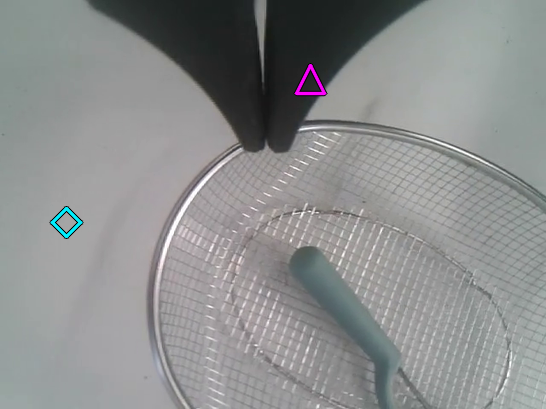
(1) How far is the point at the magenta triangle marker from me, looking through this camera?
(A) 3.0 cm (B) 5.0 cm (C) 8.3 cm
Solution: C
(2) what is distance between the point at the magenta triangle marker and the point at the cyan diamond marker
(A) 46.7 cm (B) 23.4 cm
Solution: B
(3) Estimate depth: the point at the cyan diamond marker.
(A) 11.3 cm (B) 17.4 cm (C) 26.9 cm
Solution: C
